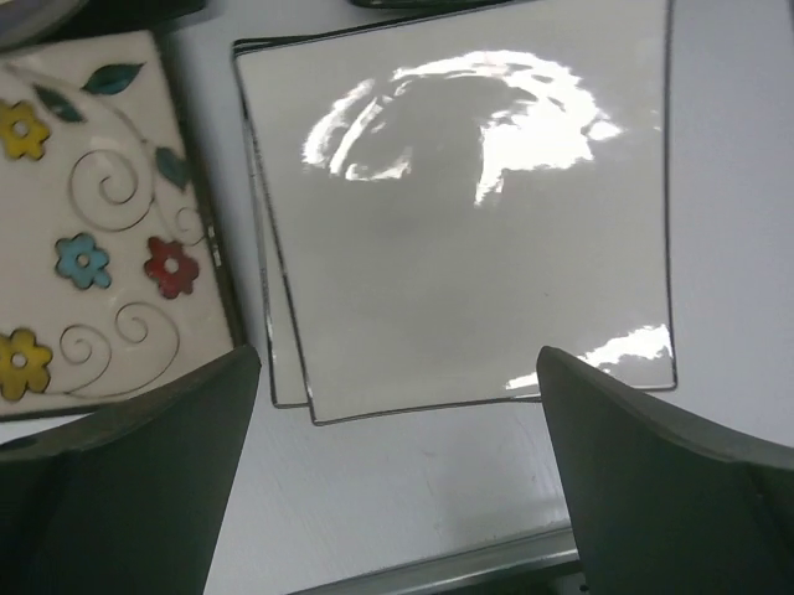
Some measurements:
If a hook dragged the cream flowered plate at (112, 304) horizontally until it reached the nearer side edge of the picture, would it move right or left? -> left
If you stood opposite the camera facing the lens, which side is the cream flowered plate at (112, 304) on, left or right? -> right
